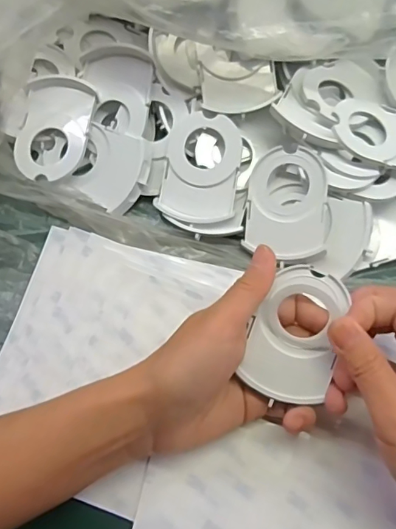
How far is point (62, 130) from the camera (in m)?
0.343
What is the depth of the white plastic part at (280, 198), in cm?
32.8
